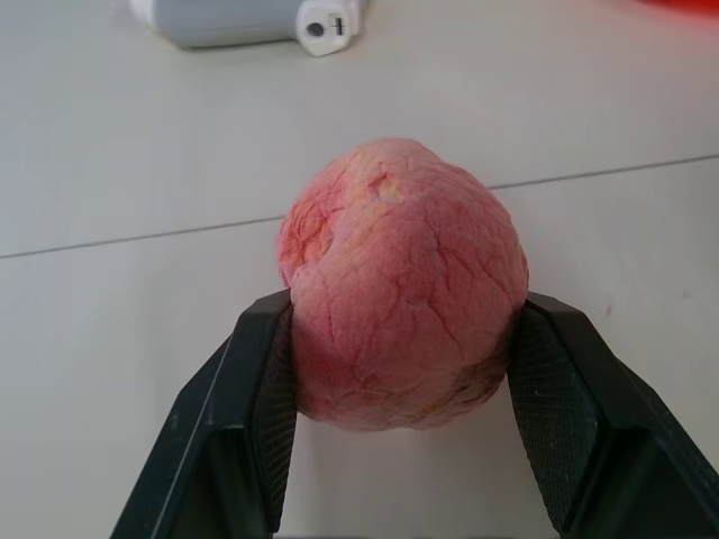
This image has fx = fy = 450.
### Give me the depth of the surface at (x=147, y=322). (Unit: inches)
About 5 in.

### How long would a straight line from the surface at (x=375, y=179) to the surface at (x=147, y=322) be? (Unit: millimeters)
Best guess: 94 mm.

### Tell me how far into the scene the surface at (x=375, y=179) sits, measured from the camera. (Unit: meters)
0.09 m or so.

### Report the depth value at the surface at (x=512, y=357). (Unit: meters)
About 0.09 m.

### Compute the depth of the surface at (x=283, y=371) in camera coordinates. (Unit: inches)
3 in.

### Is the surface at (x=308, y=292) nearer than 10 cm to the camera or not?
yep

